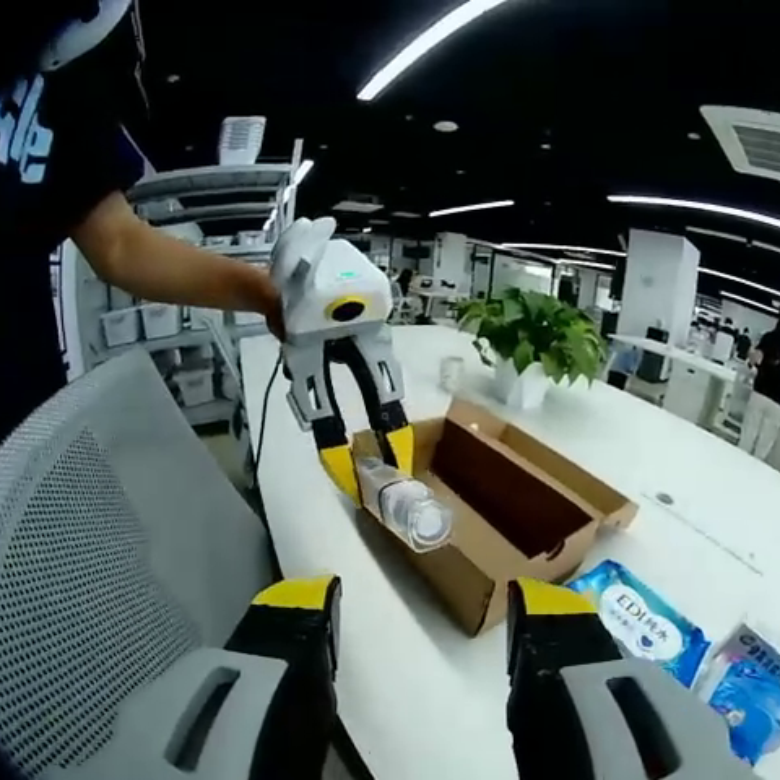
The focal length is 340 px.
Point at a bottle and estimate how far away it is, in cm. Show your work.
Position in the image: (398, 499)
Endpoints: (383, 521), (421, 483)
Apparent size = sqrt((421 - 383)^2 + (521 - 483)^2) = 54 px
True size ≈ 3.1 cm
Depth = focal length * true size / apparent size = 340 * 3.1 / 54 = 19.5 cm
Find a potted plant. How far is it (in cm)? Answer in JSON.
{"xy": [543, 342], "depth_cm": 74.4}
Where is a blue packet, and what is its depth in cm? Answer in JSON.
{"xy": [652, 632], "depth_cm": 22.9}
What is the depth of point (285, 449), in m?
0.577
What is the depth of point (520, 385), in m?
0.823
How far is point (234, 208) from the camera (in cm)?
252.3
